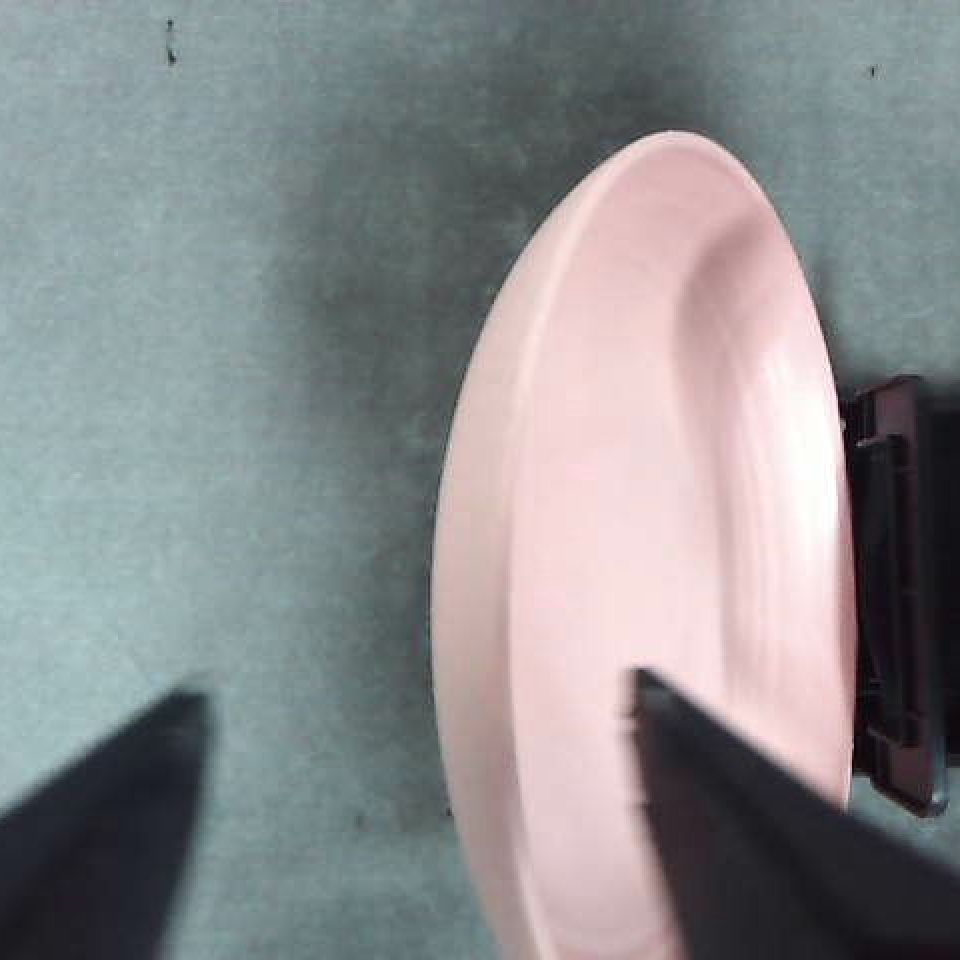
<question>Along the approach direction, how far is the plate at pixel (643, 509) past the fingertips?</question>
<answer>about 11.5 centimetres</answer>
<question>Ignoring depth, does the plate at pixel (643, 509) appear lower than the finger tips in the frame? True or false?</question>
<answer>false</answer>
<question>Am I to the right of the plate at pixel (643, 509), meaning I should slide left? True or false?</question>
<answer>false</answer>
